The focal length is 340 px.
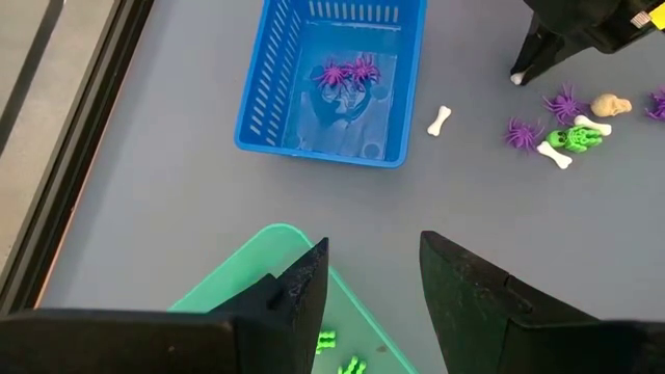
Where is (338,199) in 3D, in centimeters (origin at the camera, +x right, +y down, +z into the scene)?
(0.2, 0.8, 26.3)

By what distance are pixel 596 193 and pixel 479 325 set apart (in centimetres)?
23.7

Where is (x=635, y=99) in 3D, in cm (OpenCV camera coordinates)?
(22.6, -6.8, 25.1)

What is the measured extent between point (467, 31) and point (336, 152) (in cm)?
14.8

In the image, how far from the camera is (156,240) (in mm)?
274

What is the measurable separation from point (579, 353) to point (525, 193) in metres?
0.231

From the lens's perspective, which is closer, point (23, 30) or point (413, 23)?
point (413, 23)

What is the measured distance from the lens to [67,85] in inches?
40.38

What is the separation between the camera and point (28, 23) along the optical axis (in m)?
1.121

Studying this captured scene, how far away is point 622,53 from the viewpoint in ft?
0.847

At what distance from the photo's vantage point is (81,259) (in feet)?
0.915

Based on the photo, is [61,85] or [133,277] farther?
[61,85]

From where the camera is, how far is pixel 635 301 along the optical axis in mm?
226

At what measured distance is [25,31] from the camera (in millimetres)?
1119

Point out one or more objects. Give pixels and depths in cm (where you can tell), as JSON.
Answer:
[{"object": "green tray", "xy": [260, 275]}, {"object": "blue tray", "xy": [333, 84], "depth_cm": 27.8}]

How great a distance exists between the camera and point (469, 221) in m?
0.248

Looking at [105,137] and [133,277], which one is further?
[105,137]

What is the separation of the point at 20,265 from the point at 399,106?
1.062 feet
